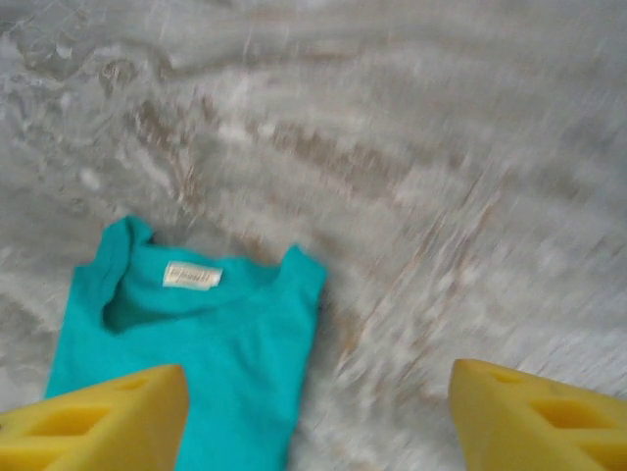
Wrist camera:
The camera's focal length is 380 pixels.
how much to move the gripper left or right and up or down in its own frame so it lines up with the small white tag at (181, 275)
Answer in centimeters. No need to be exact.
10 centimeters left, 7 centimeters down
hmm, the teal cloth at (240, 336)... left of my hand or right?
left
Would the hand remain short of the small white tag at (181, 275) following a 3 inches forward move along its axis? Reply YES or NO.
YES
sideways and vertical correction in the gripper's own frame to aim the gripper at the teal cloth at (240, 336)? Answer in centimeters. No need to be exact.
5 centimeters left, 10 centimeters down
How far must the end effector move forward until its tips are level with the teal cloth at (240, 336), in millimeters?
137 millimeters
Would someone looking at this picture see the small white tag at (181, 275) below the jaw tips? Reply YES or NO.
NO
